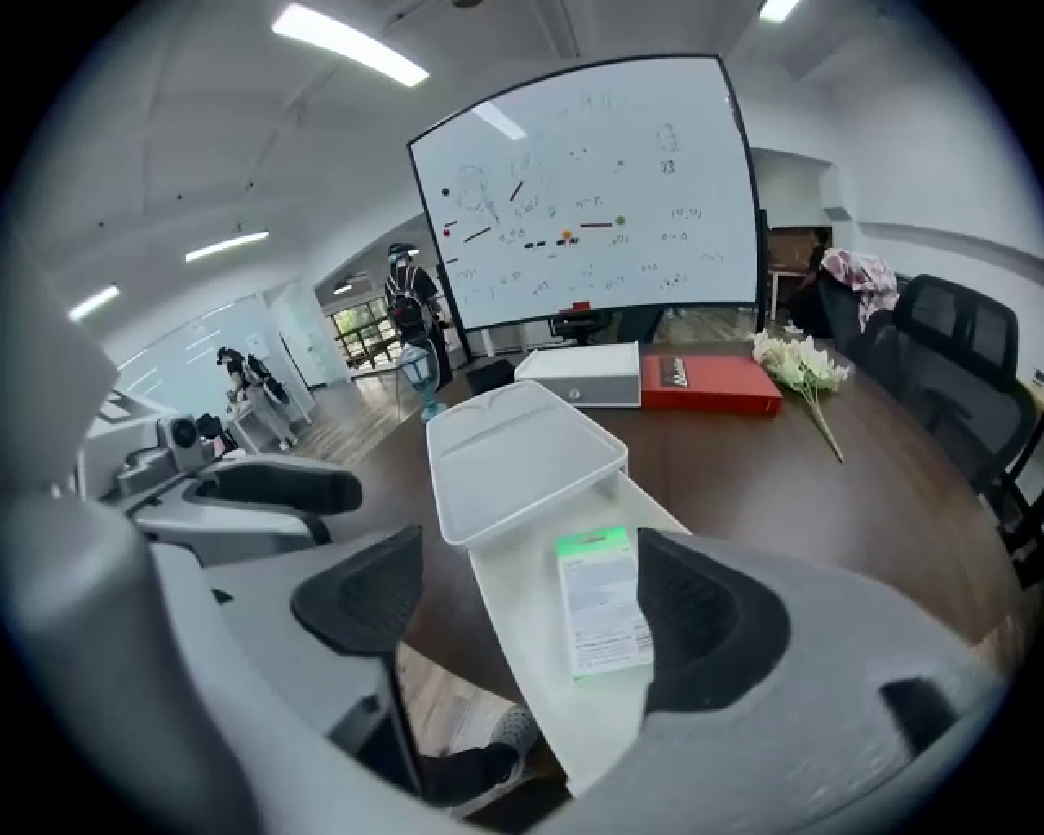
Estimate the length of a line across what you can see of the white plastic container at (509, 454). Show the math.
Actual size ~ 20.3 cm
Edge pixels: (435, 491), (585, 416)
Size in the image = sqrt((585 - 435)**2 + (491 - 416)**2) = 168 px
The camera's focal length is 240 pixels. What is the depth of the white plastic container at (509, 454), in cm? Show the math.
Depth = focal length * actual size / size in the image = 240 * 20.3 / 168 = 29.0 cm
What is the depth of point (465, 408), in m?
0.40
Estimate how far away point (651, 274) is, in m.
0.71
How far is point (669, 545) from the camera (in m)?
0.07
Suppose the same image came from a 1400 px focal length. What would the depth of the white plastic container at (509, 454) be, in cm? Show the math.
Depth = focal length * actual size / size in the image = 1400 * 20.3 / 168 = 169.2 cm
